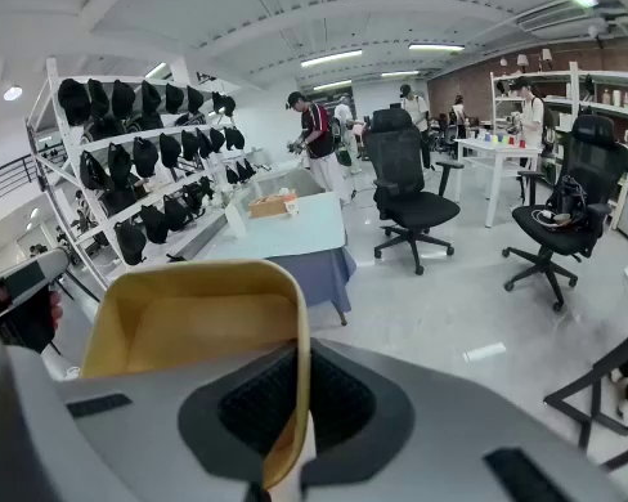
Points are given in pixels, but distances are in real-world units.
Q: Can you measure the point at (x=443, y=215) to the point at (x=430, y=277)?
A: Best guess: 0.47 m.
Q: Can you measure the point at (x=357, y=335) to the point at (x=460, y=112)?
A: Best guess: 5.08 m.
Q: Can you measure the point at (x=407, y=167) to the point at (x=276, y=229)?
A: Best guess: 1.24 m.
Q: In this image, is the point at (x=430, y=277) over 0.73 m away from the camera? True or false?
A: True
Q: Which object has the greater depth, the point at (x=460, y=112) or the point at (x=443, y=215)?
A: My answer is the point at (x=460, y=112).
